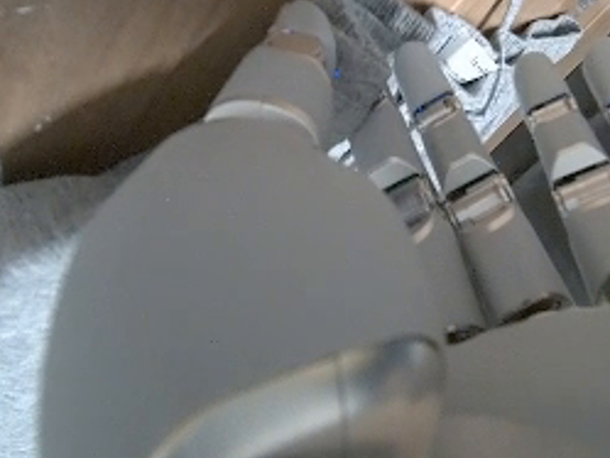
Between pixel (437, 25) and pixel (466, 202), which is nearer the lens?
Pixel (466, 202)
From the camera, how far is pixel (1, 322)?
125 millimetres
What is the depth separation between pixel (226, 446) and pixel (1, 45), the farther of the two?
64 millimetres
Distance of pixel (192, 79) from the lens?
161 millimetres
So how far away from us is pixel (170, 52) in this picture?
146 millimetres
